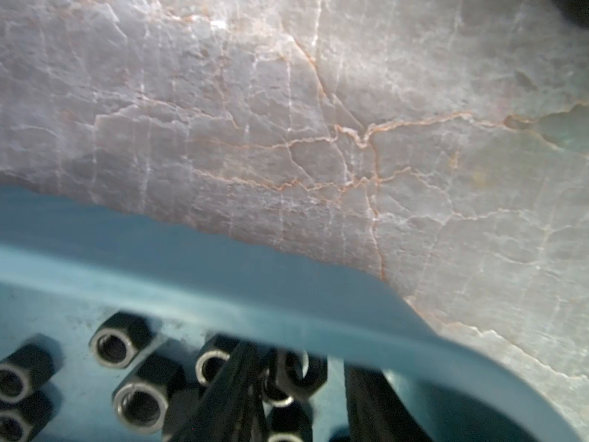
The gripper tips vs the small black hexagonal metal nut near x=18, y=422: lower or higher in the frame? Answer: higher
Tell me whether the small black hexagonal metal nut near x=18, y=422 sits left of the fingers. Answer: yes
